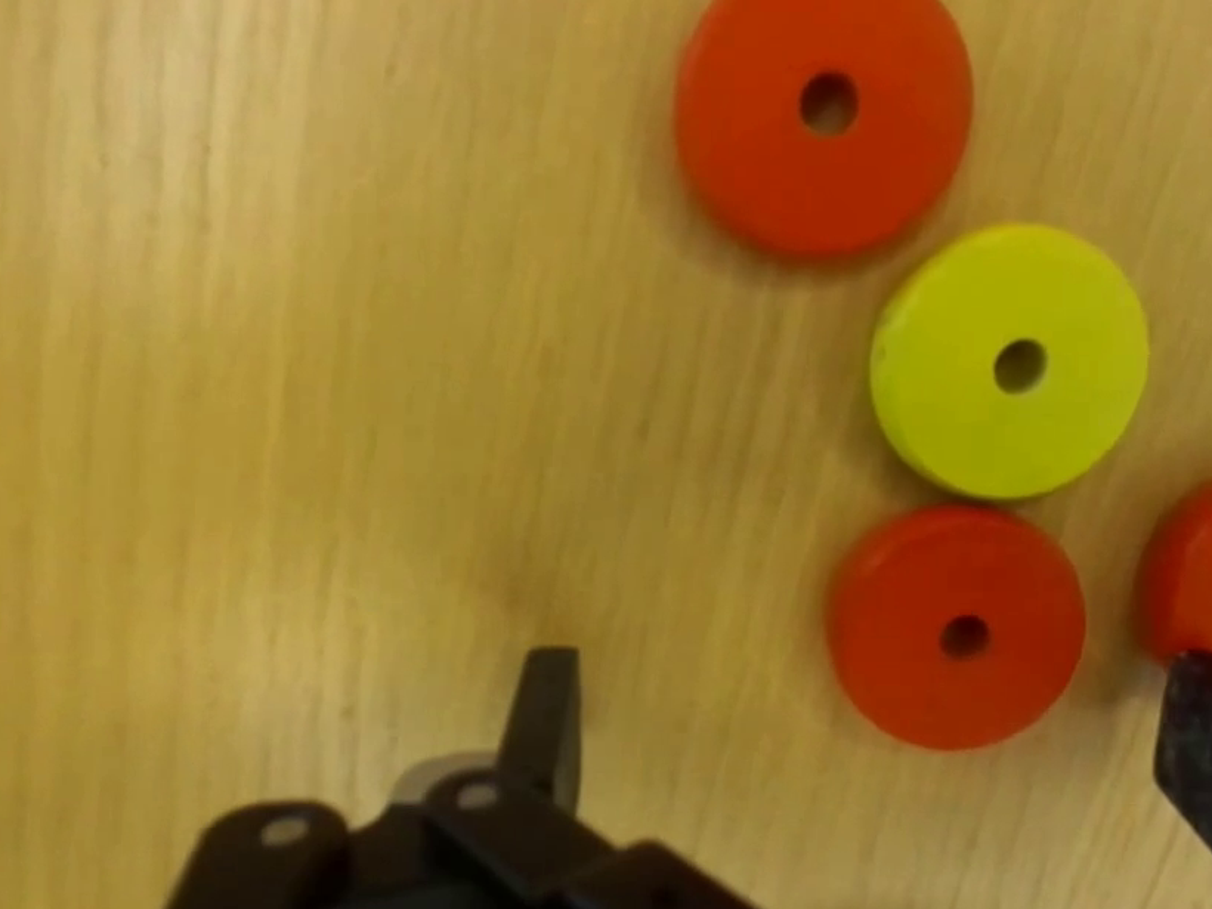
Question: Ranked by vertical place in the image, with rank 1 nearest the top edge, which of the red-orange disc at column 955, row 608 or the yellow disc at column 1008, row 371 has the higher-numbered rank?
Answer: The red-orange disc.

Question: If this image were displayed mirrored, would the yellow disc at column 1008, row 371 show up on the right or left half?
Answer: Left.

